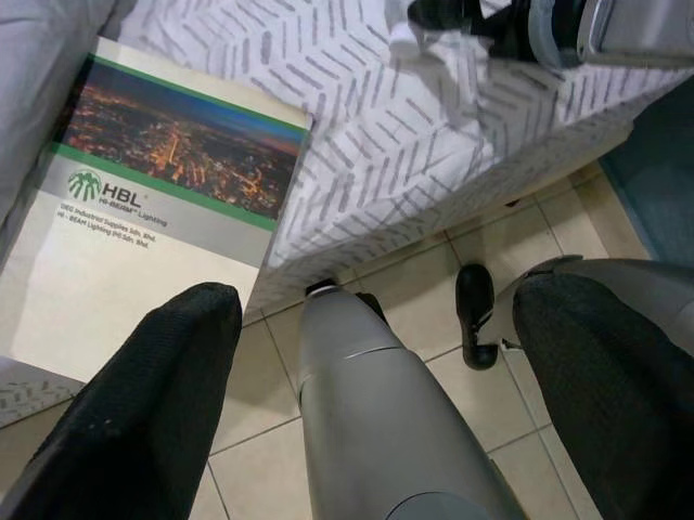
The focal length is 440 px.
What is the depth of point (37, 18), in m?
0.321
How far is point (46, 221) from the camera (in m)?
0.361
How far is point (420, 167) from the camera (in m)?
0.399
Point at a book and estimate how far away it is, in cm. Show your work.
Pixel: (169, 161)
Edge pixels: (38, 188), (257, 272)
Size in the image = √((257 − 38)² + (272 − 188)²) = 235 px
True size ≈ 19.3 cm
Depth = focal length × true size / size in the image = 440 × 19.3 / 235 = 36.1 cm
